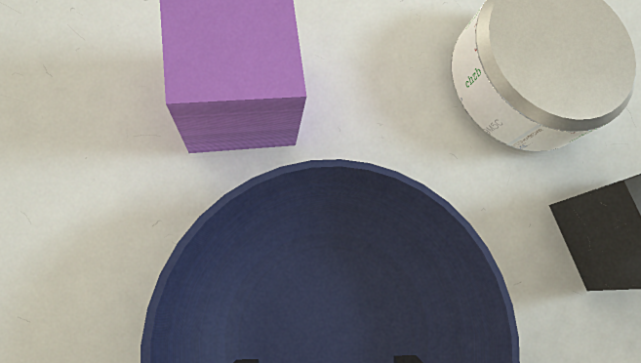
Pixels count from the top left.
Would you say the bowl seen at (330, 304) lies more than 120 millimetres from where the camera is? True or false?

True

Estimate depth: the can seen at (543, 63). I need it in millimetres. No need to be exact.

About 195 millimetres

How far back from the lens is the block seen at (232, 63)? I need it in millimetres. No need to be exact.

About 155 millimetres

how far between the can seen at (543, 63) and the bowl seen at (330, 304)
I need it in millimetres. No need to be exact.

About 148 millimetres

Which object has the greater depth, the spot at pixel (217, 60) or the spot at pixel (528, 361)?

The spot at pixel (528, 361)

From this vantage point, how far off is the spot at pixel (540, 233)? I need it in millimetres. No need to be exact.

About 208 millimetres

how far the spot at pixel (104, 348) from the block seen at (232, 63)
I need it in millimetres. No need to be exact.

About 124 millimetres

